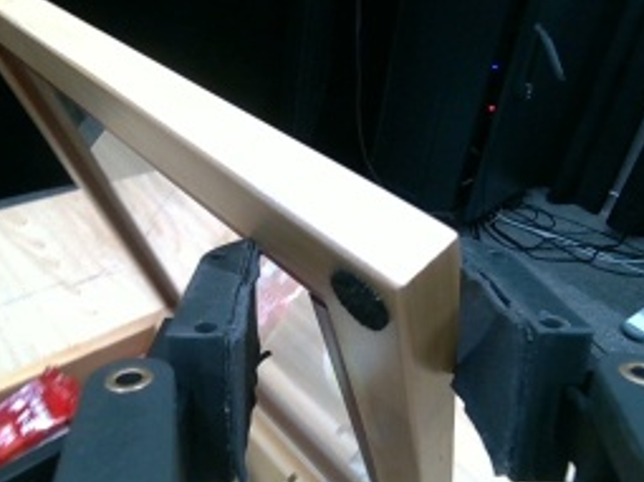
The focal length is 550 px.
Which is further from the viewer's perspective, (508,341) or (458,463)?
(458,463)

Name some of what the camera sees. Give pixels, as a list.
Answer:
- lid (188, 155)

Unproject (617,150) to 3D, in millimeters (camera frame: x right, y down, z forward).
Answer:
(988, -305, 1864)

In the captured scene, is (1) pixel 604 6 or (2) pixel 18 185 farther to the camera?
(1) pixel 604 6

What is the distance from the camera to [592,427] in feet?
0.220

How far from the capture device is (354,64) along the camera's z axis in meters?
1.554

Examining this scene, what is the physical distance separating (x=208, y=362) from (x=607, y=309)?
5.724 feet

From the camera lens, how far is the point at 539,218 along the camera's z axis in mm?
1985

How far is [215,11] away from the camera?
1388mm

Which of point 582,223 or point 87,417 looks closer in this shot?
point 87,417

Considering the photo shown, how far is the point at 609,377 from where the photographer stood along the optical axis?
0.217ft

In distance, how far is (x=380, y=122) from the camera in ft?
5.447

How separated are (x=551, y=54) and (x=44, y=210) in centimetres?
127.3

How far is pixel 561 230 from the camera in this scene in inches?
75.76

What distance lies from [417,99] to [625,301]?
85.0cm

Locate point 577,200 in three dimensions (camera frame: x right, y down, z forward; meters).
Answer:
(0.941, -0.149, 2.055)

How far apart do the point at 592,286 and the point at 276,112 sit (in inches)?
42.89

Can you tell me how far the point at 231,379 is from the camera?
0.236ft
